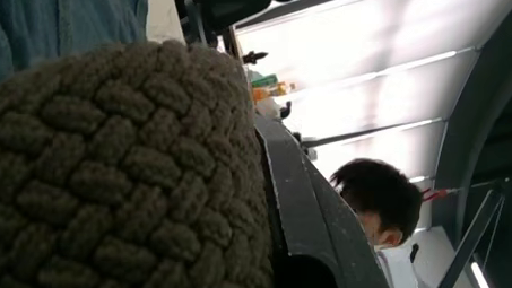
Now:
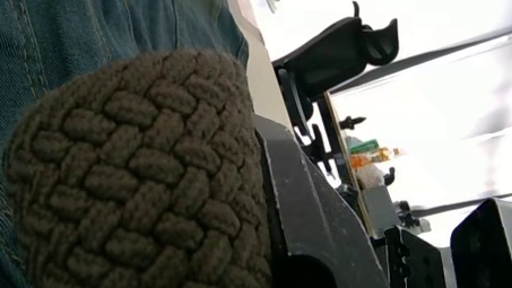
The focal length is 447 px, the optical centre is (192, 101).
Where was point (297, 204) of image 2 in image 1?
on the gripper
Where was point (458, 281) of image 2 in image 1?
hidden
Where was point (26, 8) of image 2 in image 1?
out of view
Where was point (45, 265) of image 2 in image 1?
on the gripper
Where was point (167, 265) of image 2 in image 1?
on the gripper
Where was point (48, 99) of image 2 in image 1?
on the gripper
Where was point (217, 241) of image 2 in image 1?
on the gripper
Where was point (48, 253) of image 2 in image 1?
on the gripper
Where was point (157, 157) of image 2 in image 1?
on the gripper
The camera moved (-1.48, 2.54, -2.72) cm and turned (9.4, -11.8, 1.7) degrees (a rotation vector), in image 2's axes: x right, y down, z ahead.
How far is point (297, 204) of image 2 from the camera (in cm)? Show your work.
Match in image 1: it moves with the camera, so can't triangulate
Depth ≈ 6.5 cm
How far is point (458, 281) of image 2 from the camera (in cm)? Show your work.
Match in image 1: hidden, so can't triangulate
Depth ≈ 20.7 cm
